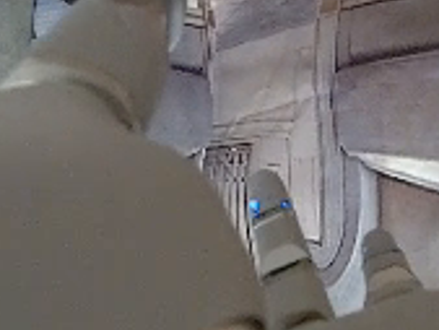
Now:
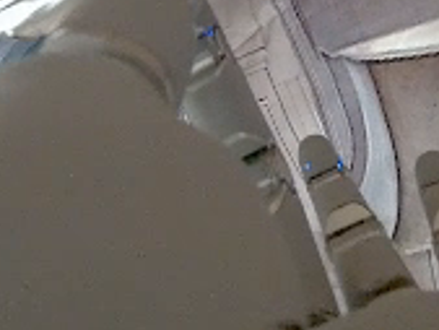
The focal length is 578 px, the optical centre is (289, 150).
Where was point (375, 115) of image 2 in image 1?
[370, 222]
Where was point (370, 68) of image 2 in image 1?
[379, 180]
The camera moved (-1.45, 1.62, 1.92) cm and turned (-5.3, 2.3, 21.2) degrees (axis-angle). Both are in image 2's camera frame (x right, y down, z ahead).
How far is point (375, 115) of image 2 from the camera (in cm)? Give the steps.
In image 1: (370, 222)
Lens distortion: small, but non-square pixels can throw off triangulation
Depth by eye ≈ 52.4 cm
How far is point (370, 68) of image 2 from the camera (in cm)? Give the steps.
In image 1: (379, 180)
Lens distortion: small, but non-square pixels can throw off triangulation
Depth by eye ≈ 50.9 cm
